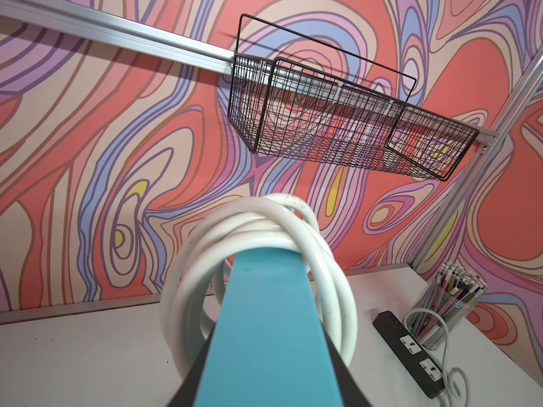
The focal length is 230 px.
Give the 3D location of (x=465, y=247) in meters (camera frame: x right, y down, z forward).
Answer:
(0.613, 0.130, 0.740)

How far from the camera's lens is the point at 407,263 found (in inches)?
34.62

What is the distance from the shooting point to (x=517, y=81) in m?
0.620

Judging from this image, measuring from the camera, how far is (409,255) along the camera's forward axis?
0.859m

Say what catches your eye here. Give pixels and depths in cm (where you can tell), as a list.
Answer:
- blue power strip [269,317]: 7.1 cm
- black power strip [407,351]: 50.6 cm
- white cord [255,226]

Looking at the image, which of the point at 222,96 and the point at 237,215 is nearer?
the point at 237,215

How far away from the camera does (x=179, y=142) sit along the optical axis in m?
0.390

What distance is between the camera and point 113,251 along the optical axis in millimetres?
422

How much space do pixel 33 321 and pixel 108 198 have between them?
24.3 centimetres

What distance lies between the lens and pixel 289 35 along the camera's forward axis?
0.383 m

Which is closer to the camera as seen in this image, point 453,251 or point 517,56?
point 517,56

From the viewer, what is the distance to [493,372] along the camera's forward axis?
0.547m

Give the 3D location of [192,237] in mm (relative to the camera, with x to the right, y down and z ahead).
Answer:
(-41, 16, 116)

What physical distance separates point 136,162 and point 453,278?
2.193 ft

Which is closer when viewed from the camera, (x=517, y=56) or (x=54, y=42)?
(x=54, y=42)

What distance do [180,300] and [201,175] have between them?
36.2cm

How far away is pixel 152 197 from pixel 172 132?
0.119 metres

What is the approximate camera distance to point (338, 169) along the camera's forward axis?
566 millimetres
